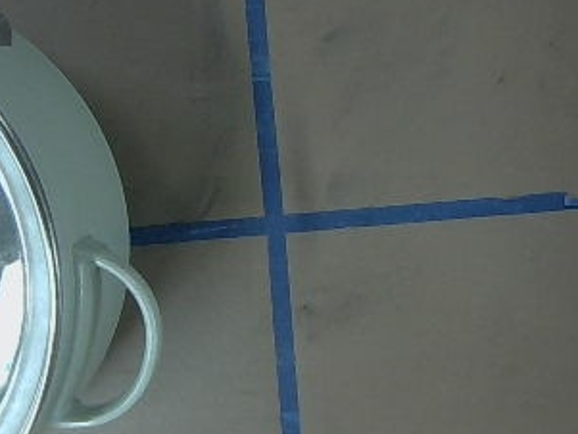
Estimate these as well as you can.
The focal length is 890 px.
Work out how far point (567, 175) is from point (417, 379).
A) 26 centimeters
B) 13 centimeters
B)
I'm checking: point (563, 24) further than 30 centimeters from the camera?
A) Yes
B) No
A)
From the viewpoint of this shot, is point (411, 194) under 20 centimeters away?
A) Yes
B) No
B)
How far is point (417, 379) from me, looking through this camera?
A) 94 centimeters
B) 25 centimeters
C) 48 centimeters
C)
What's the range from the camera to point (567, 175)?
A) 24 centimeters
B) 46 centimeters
B)
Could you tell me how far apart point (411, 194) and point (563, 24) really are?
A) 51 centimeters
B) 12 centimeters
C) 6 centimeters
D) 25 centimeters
B)
